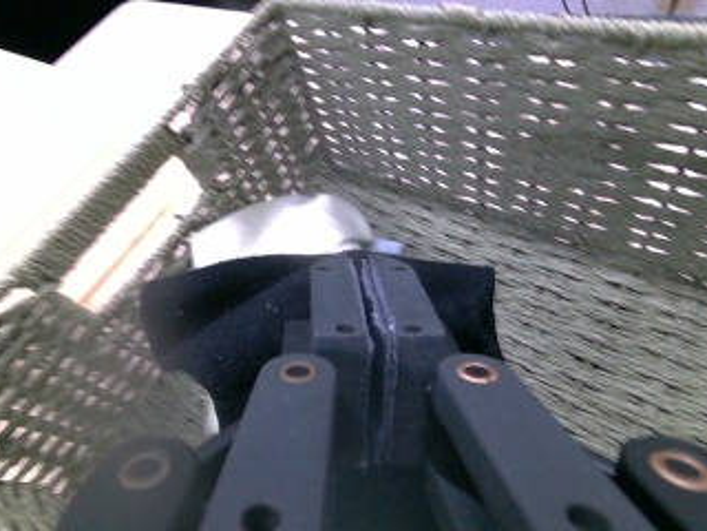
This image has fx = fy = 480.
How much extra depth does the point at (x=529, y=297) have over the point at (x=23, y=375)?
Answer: about 5.2 centimeters
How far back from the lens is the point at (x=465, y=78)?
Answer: about 21.1 centimeters
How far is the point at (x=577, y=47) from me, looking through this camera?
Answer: about 17.5 centimeters
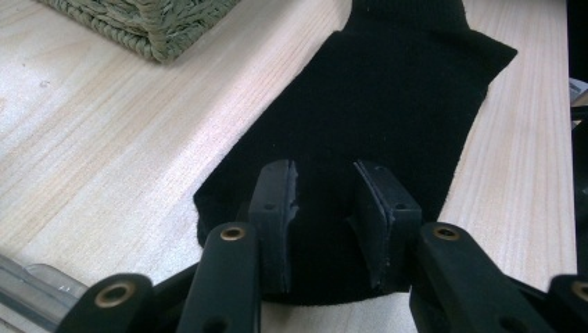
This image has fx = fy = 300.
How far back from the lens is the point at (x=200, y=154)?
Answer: about 11.9 centimeters
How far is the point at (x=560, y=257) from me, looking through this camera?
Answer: about 13.0 centimeters
